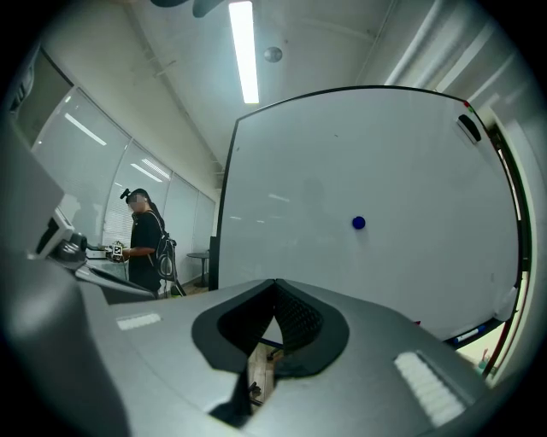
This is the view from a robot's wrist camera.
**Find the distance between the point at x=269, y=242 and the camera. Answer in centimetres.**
36.2 cm.

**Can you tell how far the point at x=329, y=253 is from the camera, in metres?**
0.294 m.

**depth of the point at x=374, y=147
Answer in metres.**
0.283 m.

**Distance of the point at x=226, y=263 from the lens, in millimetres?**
413 mm.

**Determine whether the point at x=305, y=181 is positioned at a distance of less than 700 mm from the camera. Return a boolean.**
True

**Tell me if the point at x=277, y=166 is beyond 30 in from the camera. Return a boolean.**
False

